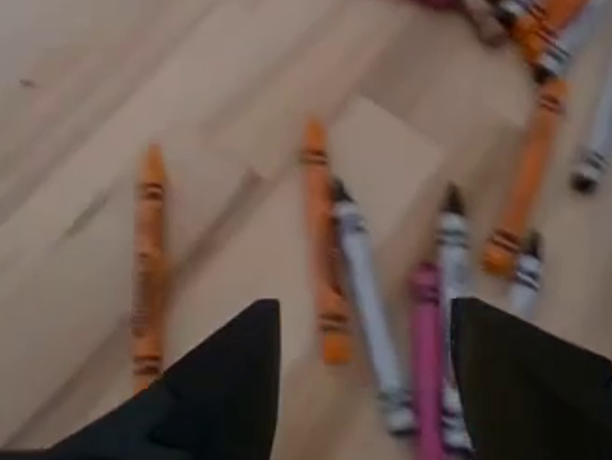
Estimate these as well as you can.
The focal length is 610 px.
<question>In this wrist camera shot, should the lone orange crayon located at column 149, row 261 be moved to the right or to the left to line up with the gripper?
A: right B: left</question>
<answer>A</answer>
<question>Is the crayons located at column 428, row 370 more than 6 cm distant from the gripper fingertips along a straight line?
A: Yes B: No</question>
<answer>A</answer>
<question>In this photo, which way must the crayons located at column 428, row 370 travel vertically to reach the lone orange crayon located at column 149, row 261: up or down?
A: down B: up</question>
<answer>B</answer>
